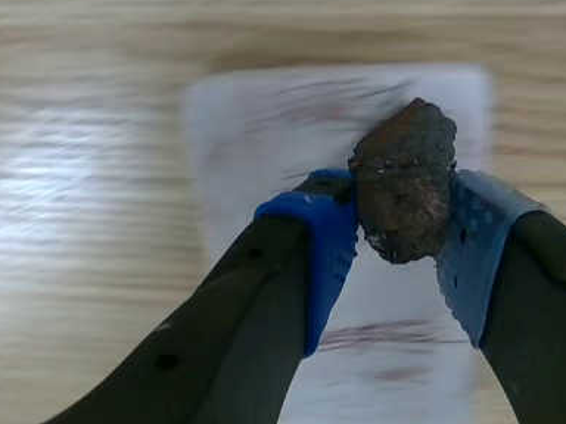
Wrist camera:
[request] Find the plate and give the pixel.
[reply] (274, 119)
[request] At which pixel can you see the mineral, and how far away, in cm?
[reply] (404, 178), 12.8 centimetres
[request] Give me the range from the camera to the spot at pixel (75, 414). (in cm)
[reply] Roughly 7.4 centimetres.
